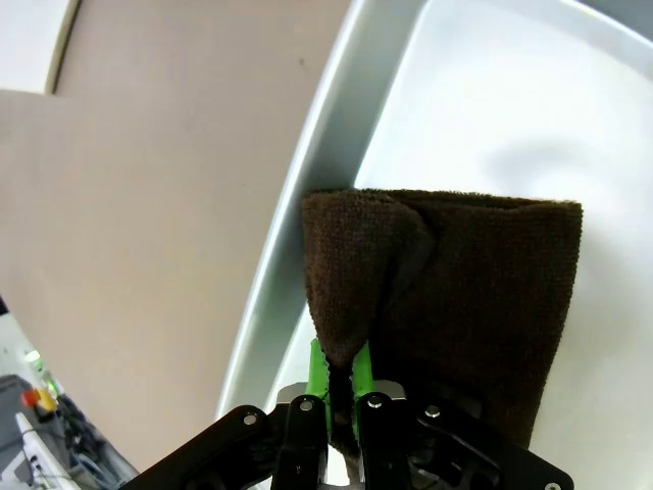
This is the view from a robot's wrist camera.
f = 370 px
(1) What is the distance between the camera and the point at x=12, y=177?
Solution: 32.6 centimetres
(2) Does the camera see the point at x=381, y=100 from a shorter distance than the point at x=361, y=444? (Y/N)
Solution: N
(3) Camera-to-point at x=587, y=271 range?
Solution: 11.9 centimetres
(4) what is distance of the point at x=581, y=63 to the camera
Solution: 10.5 centimetres
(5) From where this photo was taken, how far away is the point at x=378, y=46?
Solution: 12.4 centimetres
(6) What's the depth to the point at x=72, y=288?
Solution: 28.1 centimetres
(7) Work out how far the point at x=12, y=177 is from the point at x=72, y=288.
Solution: 19.8 centimetres
